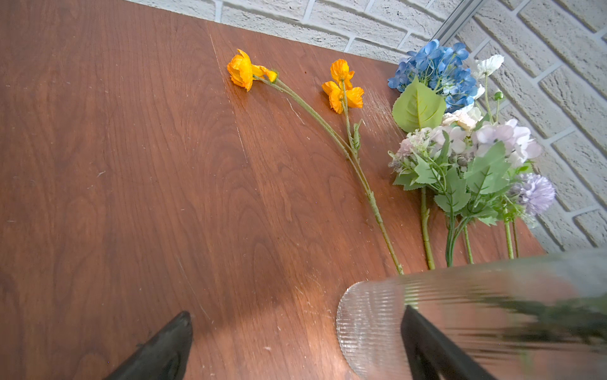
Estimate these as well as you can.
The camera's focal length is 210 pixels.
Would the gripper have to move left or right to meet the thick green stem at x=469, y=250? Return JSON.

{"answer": "right"}

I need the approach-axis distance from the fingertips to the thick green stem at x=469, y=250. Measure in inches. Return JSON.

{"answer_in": 8.3}

